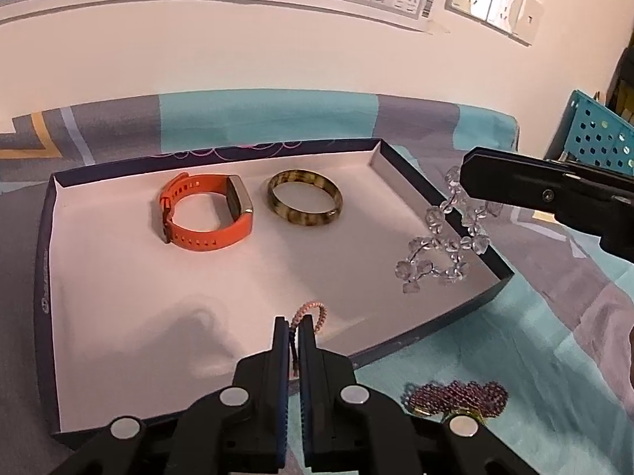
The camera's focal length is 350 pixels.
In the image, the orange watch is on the left.
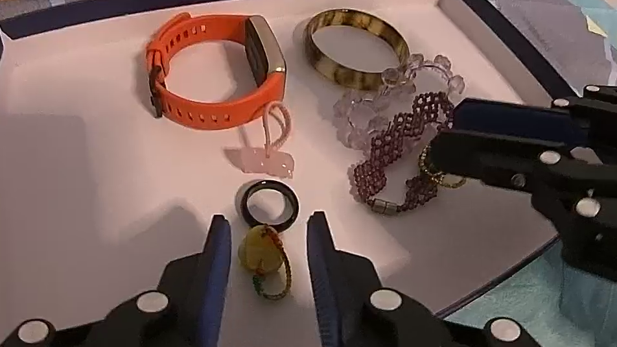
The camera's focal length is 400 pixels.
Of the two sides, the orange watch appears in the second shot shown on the left.
